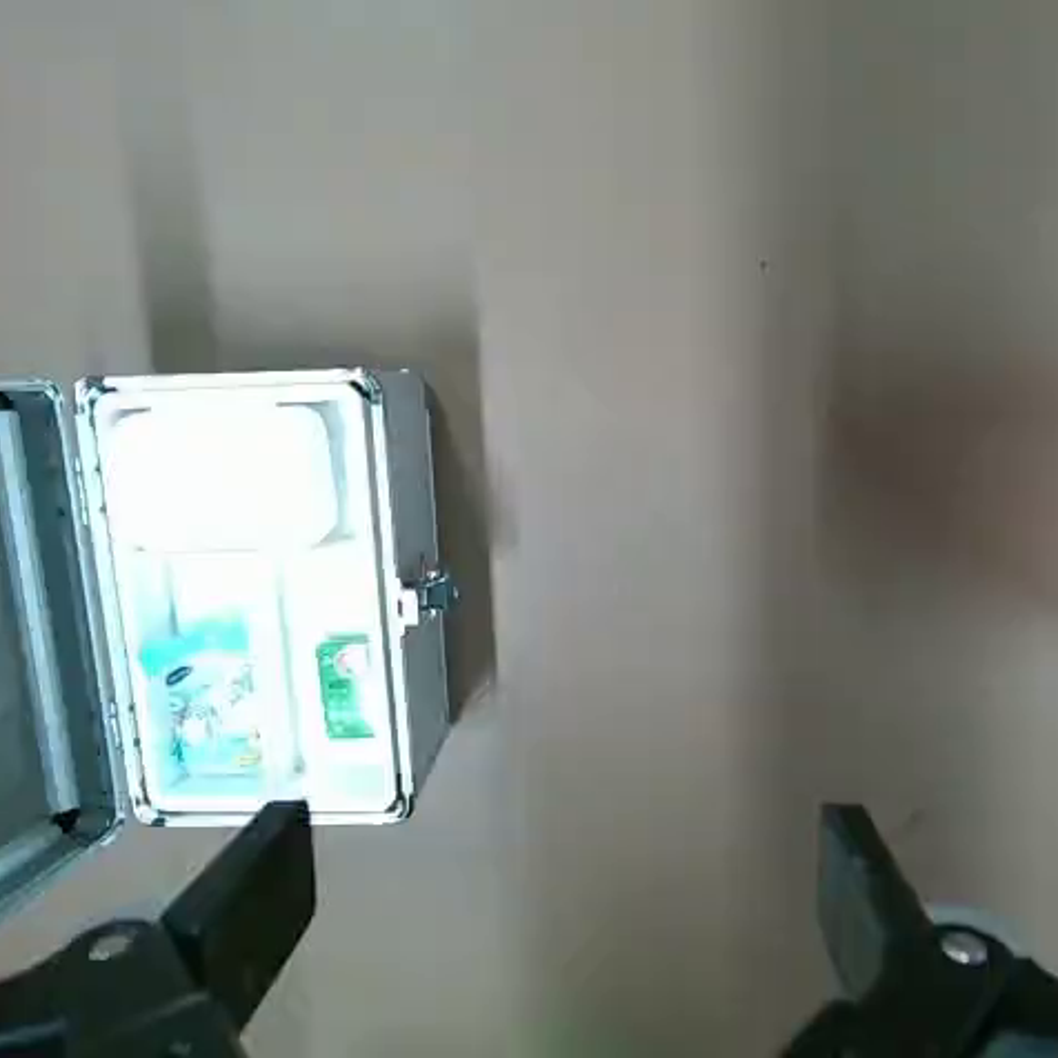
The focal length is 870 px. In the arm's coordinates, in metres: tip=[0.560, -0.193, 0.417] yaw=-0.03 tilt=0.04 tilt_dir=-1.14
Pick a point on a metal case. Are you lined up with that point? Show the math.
Metal case: pixel (63, 547)
Where the gripper would land: (604, 511)
Gap right in the image ≈ -0.286 m
Gap up in the image ≈ -0.003 m
Image right, in the arm's axes = (cos(yaw), sin(yaw)) = (cos(-0.03), sin(-0.03)) = (1.000, -0.030)
Image up, in the arm's axes = (-sin(yaw), cos(yaw)) = (0.030, 1.000)
Move = gap right * image right + gap up * image up = -0.286 * (1.000, -0.030) + (-0.003) * (0.030, 1.000) = (-0.286, 0.006) m
New position = tip + move = (0.560, -0.193) + (-0.286, 0.006) = (0.274, -0.187) m
Length of the move = sqrt((-0.286)^2 + 0.006^2) = 0.286 m
Lined up (within 0.02 m)? 0.286 >= 0.02, so no
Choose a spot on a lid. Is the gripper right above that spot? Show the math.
Lid: pixel (7, 774)
Where the gripper would land: (604, 511)
Gap right in the image ≈ -0.307 m
Gap up in the image ≈ -0.116 m
Image right, in the arm's axes = (cos(yaw), sin(yaw)) = (cos(-0.03), sin(-0.03)) = (1.000, -0.030)
Image up, in the arm's axes = (-sin(yaw), cos(yaw)) = (0.030, 1.000)
Move = gap right * image right + gap up * image up = -0.307 * (1.000, -0.030) + (-0.116) * (0.030, 1.000) = (-0.310, -0.107) m
New position = tip + move = (0.560, -0.193) + (-0.310, -0.107) = (0.250, -0.300) m
Length of the move = sqrt((-0.310)^2 + (-0.107)^2) = 0.328 m
Lined up (within 0.02 m)? 0.328 >= 0.02, so no
